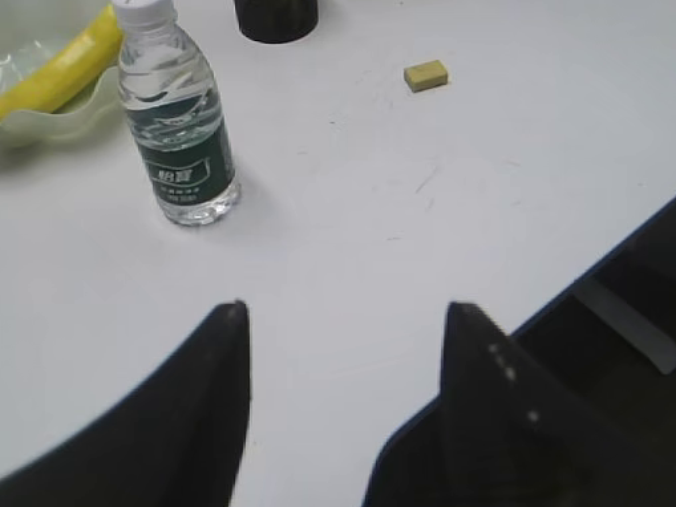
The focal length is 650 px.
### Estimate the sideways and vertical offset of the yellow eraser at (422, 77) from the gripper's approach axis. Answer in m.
Shift 0.07 m to the right and 0.05 m down.

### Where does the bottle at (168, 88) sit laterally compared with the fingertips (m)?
From here, 0.10 m to the left.

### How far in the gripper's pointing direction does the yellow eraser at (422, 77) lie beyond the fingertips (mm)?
427 mm more.

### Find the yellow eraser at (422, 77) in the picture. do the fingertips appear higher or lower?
The fingertips are lower in the picture.

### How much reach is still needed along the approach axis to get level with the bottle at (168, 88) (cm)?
About 26 cm, forward only.

